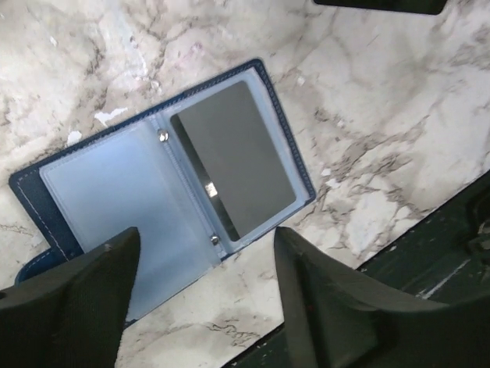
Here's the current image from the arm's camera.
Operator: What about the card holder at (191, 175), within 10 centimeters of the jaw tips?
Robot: Yep.
